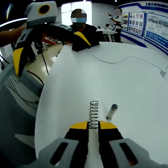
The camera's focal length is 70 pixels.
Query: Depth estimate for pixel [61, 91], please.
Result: The depth is 0.229 meters.
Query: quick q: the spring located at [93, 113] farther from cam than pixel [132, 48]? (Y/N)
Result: N
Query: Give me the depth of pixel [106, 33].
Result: 1.624 meters or so.
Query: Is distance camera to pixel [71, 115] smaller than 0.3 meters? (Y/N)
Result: Y
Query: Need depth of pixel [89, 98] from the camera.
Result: Somewhere near 0.201 meters.
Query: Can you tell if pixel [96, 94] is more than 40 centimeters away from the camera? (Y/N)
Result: N
